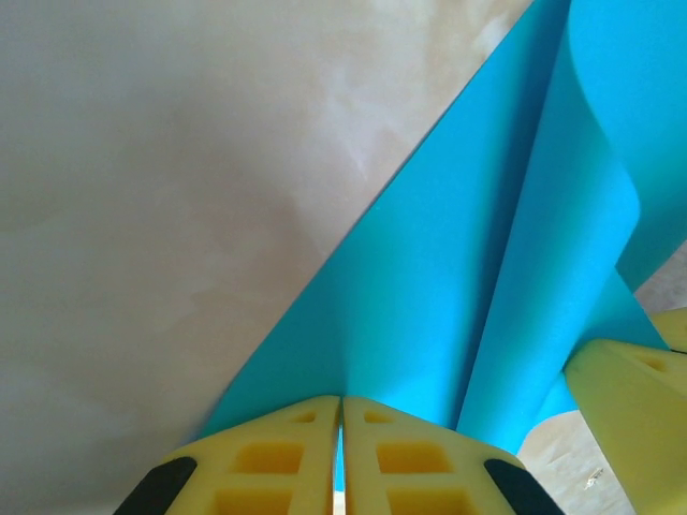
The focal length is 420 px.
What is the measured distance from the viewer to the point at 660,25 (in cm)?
8.3

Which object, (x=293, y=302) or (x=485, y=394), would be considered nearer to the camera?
(x=293, y=302)

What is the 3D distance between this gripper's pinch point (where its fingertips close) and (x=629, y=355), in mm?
69

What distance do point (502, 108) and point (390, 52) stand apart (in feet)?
0.084

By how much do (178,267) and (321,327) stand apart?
0.029 meters

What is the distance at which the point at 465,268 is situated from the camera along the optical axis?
0.089 meters

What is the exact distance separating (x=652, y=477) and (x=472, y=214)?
7.1 cm

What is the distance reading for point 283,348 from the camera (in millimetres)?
78

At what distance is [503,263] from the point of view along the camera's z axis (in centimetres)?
9.3

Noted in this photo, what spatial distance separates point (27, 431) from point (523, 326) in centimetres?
9.3

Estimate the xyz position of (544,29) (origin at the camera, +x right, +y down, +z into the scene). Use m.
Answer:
(0.036, -0.040, 0.071)

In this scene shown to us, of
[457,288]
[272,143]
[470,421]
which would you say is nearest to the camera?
[272,143]

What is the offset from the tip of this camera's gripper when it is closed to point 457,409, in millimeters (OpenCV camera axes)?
(32, 6, 21)

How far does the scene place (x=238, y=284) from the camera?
0.068m

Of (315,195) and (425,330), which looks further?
(425,330)

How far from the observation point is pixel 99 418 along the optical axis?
6.7 centimetres

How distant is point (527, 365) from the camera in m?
0.096

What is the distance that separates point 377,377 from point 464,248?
0.033 m

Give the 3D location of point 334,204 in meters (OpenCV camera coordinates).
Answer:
(0.000, -0.009, 0.069)

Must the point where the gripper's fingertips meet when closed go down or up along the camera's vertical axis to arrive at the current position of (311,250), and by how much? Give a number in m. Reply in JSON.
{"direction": "up", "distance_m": 0.036}

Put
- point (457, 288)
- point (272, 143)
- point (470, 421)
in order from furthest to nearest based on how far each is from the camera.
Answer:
point (470, 421) > point (457, 288) > point (272, 143)

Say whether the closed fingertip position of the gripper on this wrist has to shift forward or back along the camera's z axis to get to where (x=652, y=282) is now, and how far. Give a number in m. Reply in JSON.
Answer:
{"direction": "forward", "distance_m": 0.047}

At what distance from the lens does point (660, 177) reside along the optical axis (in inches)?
4.27

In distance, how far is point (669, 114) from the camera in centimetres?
9.7

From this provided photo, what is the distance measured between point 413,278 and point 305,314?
0.91 inches

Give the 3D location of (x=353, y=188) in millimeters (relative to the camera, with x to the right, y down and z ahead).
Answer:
(3, -12, 70)
